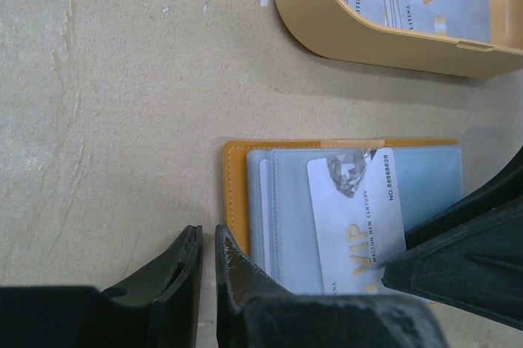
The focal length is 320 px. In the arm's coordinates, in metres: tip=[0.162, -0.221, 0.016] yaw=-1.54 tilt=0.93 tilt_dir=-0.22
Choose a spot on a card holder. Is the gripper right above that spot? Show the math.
Card holder: at (237, 191)
Going straight down, the gripper lands at: (204, 231)
Error right in the picture ≈ 0.015 m
Error up in the picture ≈ 0.020 m
Picture right, in the arm's axes = (cos(yaw), sin(yaw)) = (cos(-1.54), sin(-1.54)) = (0.031, -1.000)
Picture up, in the arm's axes = (-sin(yaw), cos(yaw)) = (1.000, 0.031)
Move = error right × picture right + error up × picture up = 0.015 × (0.031, -1.000) + 0.020 × (1.000, 0.031) = (0.020, -0.014) m
New position = tip + move = (0.162, -0.221) + (0.020, -0.014) = (0.182, -0.235) m
Length of the move = √(0.020² + (-0.014)²) = 0.024 m
Lined up (within 0.02 m)? 0.024 ≥ 0.02, so no
